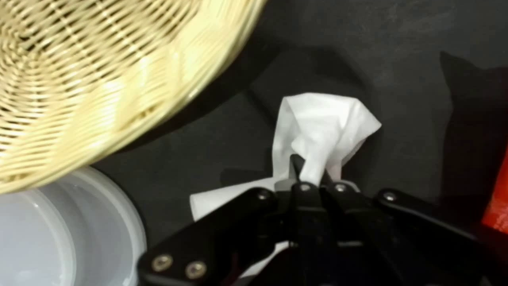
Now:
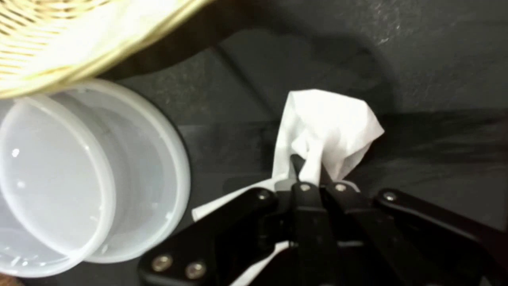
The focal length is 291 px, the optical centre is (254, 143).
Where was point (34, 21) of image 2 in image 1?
[8, 112]
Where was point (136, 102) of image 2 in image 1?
[98, 181]
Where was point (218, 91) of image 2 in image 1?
[173, 174]
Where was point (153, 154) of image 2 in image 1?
[113, 226]
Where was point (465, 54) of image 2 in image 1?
[387, 153]
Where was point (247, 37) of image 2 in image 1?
[198, 129]
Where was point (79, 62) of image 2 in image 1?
[37, 174]
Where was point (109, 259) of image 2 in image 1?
out of view
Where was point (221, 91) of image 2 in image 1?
[176, 173]
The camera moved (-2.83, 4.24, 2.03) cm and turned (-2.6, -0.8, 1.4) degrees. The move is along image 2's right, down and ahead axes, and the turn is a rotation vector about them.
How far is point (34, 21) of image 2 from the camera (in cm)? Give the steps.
Match in image 1: (8, 112)
Lens distortion: small
Without the rotation = (8, 112) rotated by (2.6, 0.8, -1.4) degrees = (13, 105)
Shift in y = 105 - 21 = 84 px
Pixels from centre = 105 - 143 = -38 px
Depth = (focal length * move down - pixels from centre * move ahead) / shift = (291 * 4.24 - (-38) * 2.03) / 84 = (1233.84 - (-77.14)) / 84 = 1310.98 / 84 = 15.6 cm
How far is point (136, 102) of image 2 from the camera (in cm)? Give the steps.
Match in image 1: (98, 181)
Lens distortion: small
Without the rotation = (98, 181) rotated by (2.6, 0.8, -1.4) degrees = (105, 171)
Shift in y = 171 - 102 = 69 px
Pixels from centre = 171 - 143 = 28 px
Depth = (focal length * move down - pixels from centre * move ahead) / shift = (291 * 4.24 - 28 * 2.03) / 69 = (1233.84 - 56.84) / 69 = 1177 / 69 = 17.1 cm
